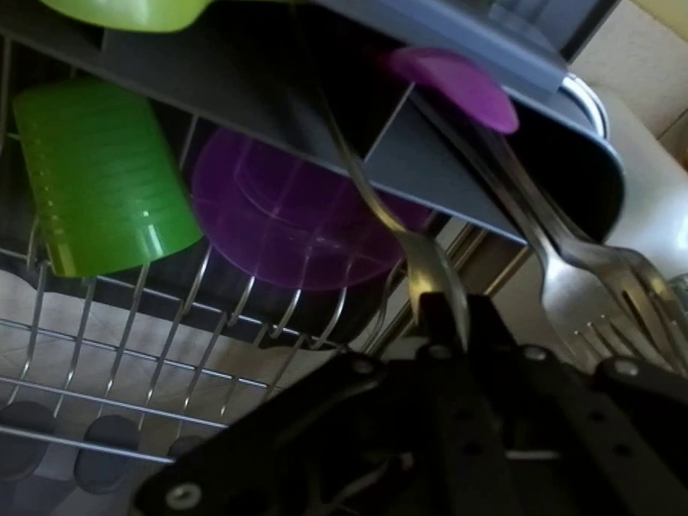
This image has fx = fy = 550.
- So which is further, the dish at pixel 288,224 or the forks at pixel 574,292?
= dish
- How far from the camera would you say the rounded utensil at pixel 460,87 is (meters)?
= 0.144
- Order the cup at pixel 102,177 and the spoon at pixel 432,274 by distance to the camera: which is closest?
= spoon
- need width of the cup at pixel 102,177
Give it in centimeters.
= 6.6
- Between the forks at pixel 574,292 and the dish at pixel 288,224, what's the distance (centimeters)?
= 18.2
